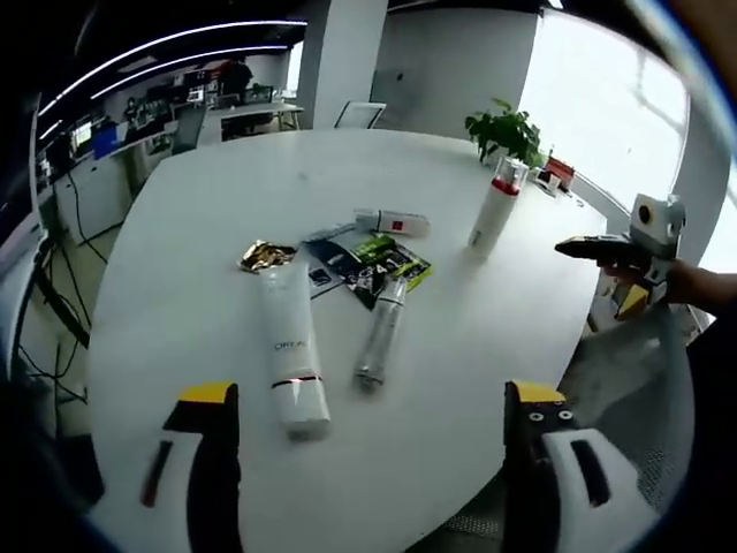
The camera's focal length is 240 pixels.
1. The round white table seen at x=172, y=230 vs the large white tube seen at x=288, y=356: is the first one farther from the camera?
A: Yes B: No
A
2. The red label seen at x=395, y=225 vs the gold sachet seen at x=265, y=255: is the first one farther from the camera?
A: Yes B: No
A
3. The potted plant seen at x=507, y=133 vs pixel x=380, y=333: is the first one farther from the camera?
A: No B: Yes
B
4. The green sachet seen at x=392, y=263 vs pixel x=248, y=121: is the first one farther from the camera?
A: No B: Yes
A
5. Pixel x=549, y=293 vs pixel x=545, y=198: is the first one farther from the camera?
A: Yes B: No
B
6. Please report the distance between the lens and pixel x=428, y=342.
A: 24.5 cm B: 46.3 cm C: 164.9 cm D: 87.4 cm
A
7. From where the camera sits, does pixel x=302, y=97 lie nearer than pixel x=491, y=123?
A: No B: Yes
A
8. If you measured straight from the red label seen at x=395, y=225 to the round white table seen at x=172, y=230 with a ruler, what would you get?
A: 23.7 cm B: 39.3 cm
B
